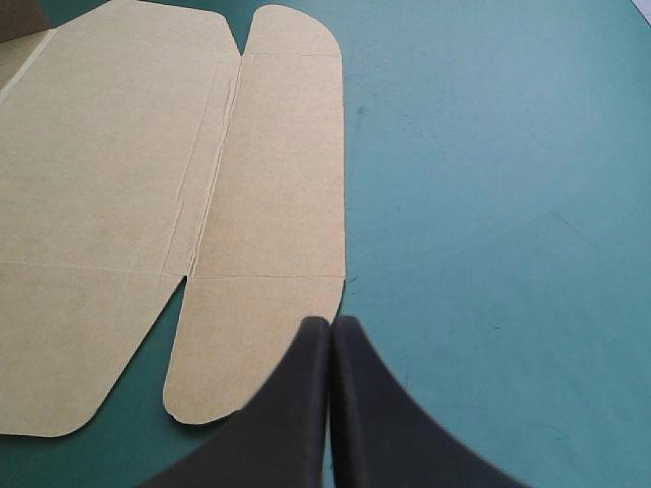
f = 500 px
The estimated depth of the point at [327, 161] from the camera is 16 inches.
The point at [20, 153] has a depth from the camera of 15 inches.
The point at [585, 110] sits 18 inches from the camera.
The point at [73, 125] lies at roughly 16 inches from the camera.
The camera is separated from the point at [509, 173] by 15 inches.
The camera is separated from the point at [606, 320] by 12 inches.
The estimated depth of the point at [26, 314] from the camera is 12 inches.
